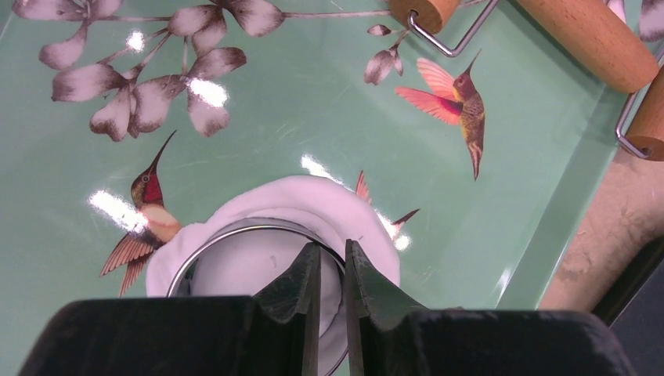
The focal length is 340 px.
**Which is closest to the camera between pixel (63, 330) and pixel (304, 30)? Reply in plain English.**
Of the two, pixel (63, 330) and pixel (304, 30), the one nearest the camera is pixel (63, 330).

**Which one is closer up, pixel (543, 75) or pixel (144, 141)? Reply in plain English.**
Checking pixel (543, 75) against pixel (144, 141), the one with less depth is pixel (144, 141).

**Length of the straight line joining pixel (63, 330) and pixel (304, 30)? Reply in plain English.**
The segment joining pixel (63, 330) and pixel (304, 30) has a length of 163 mm.

